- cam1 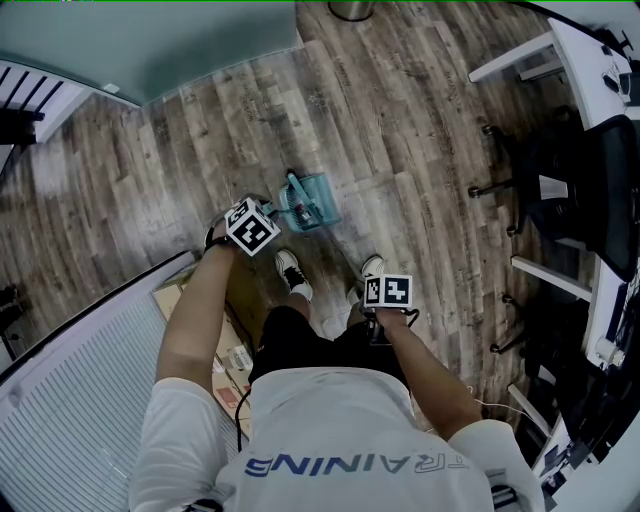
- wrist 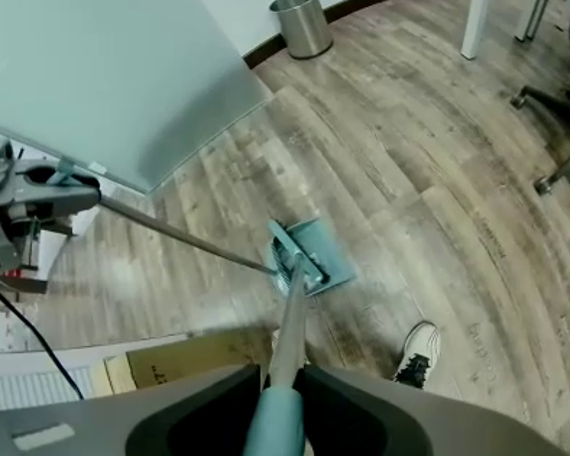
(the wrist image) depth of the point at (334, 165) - 794 millimeters
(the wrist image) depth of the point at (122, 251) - 1195 millimeters
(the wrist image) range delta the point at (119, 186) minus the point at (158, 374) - 646 millimeters
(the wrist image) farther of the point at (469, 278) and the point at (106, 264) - the point at (106, 264)
